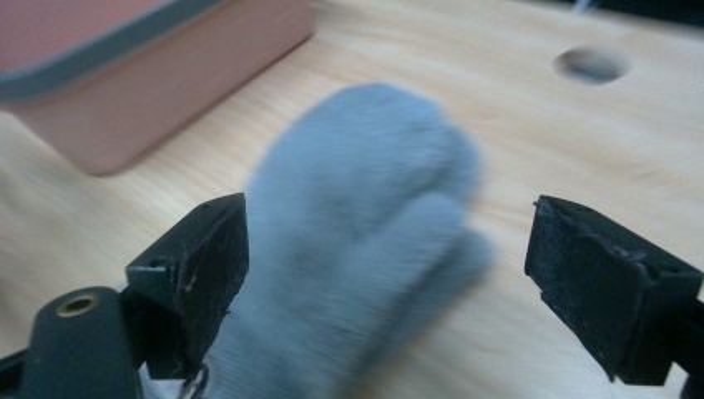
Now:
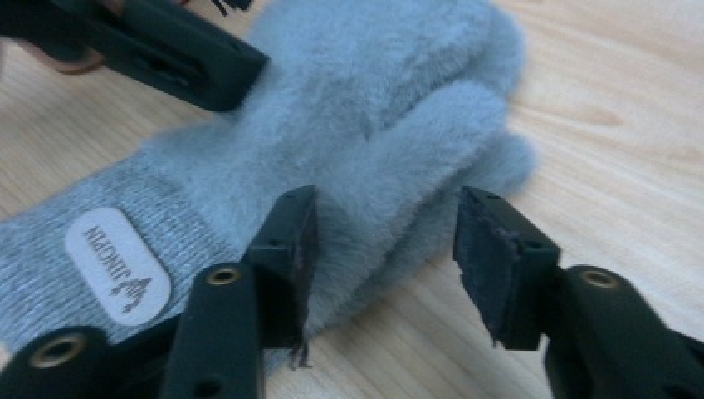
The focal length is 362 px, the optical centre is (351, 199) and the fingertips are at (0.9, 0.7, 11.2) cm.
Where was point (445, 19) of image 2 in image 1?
[415, 147]
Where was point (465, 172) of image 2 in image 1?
[437, 263]
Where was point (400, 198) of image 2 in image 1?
[387, 285]
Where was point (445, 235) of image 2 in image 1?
[428, 317]
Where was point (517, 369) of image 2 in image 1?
out of view
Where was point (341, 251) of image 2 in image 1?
[340, 335]
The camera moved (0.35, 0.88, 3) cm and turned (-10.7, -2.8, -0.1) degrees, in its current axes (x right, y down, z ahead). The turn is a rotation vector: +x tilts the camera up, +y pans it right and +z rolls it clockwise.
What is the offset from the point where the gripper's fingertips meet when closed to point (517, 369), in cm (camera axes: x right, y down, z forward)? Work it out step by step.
Match in image 1: out of view, so can't triangulate
Estimated depth ~ 13.1 cm
Right of the camera = (x - centre x) * depth / focal length = (517 - 351) * 13.1 / 362 = 6.0 cm
Down from the camera = (y - centre y) * depth / focal length = (369 - 199) * 13.1 / 362 = 6.2 cm
From the fingertips = (right, down, depth) - fingertips = (6.0, 6.2, 13.1) - (0.9, 0.7, 11.2) = (5.1, 5.5, 1.9) cm
Between the fingers? no
